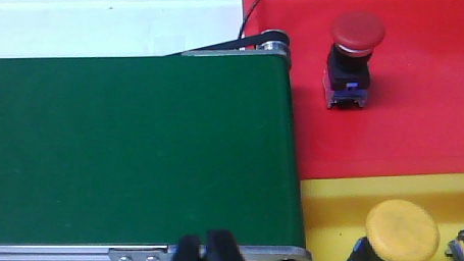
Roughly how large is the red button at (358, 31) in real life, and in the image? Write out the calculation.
True size ≈ 3.7 cm
Edge pixels: (330, 31), (384, 31)
Size in the image = 384 − 330 = 54 px
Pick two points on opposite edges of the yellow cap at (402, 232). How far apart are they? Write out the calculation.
True size ≈ 3.6 cm
Edge pixels: (366, 232), (437, 232)
Size in the image = 437 − 366 = 71 px
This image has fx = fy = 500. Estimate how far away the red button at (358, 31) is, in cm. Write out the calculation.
Depth = focal length × true size ÷ size in the image = 500 × 3.7 ÷ 54 = 34.3 cm
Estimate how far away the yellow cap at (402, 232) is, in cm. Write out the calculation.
Depth = focal length × true size ÷ size in the image = 500 × 3.6 ÷ 71 = 25.4 cm
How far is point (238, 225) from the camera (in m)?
0.285
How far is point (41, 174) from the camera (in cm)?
31.3
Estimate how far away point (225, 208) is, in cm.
29.2
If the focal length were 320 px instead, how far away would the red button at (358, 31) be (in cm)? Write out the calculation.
Depth = focal length × true size ÷ size in the image = 320 × 3.7 ÷ 54 = 21.9 cm
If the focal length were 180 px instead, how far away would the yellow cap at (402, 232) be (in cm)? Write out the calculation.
Depth = focal length × true size ÷ size in the image = 180 × 3.6 ÷ 71 = 9.1 cm
